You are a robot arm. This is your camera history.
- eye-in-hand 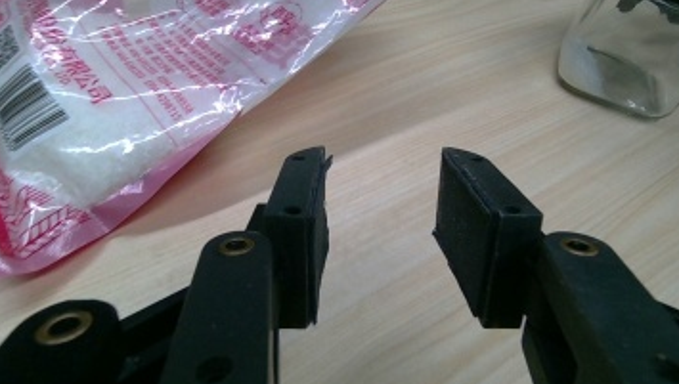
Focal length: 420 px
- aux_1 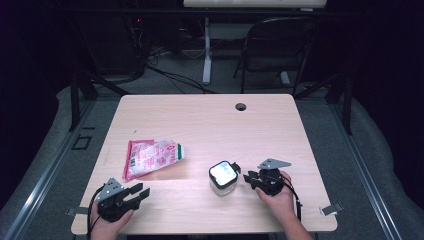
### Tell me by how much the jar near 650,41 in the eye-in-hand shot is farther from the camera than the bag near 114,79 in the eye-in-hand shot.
That's about 6.7 cm.

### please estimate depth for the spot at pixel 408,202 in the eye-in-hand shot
The depth is 19.0 cm.

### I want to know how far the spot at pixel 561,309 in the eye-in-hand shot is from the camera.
Looks like 6.4 cm.

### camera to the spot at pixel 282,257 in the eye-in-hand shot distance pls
About 7.9 cm.

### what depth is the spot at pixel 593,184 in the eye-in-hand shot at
About 21.0 cm.

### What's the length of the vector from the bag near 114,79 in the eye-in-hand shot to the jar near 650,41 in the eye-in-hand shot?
~28.0 cm

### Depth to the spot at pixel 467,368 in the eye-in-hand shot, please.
About 14.9 cm from the camera.

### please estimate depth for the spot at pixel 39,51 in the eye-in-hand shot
Roughly 16.5 cm.

